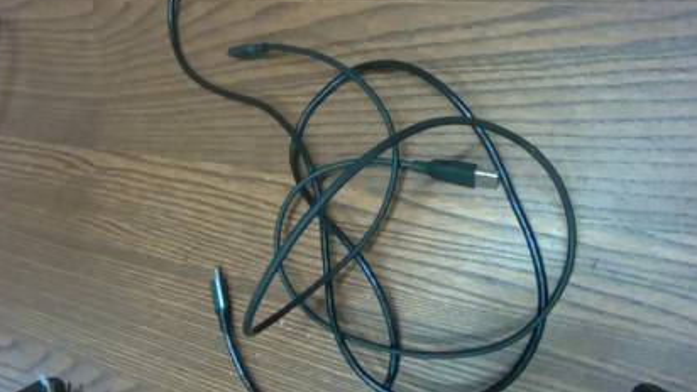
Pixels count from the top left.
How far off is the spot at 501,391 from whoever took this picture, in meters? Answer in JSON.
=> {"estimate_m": 0.29}
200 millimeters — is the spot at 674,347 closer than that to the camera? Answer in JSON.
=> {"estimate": false}
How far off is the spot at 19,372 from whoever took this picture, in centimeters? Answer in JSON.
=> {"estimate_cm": 44}
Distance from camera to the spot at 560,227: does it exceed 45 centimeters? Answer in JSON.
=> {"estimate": false}
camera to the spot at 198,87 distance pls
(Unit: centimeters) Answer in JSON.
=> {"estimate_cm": 40}
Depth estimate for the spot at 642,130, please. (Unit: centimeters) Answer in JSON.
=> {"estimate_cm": 28}
